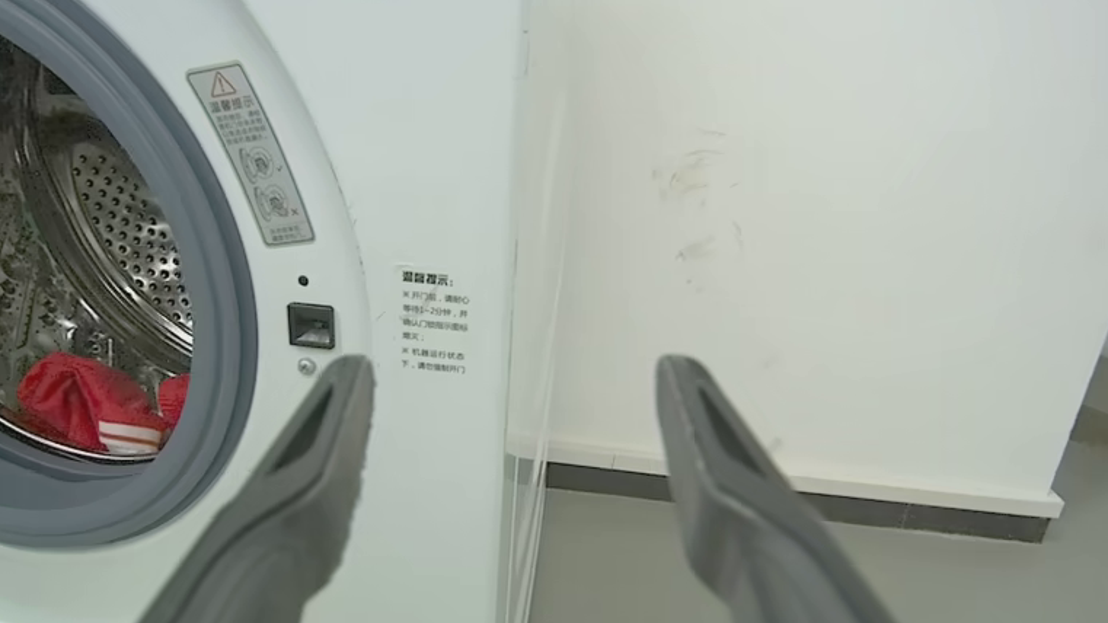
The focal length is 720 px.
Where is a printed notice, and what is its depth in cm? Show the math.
Location: (438, 341)
Endpoints: (436, 271), (436, 374)
Apparent size = 374 - 271 = 103 px
Actual size ≈ 4.8 cm
Distance from the camera = focal length · actual size / apparent size = 720 · 4.8 / 103 = 33.6 cm
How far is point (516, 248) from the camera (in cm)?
30.4
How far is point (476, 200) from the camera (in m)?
0.295
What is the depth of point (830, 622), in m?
0.070
